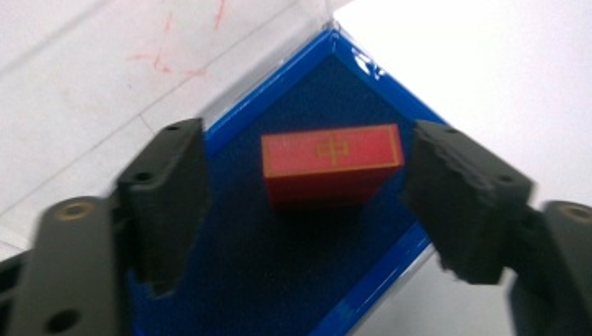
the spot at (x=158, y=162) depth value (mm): 76
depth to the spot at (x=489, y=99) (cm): 15.1
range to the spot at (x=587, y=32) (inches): 6.4
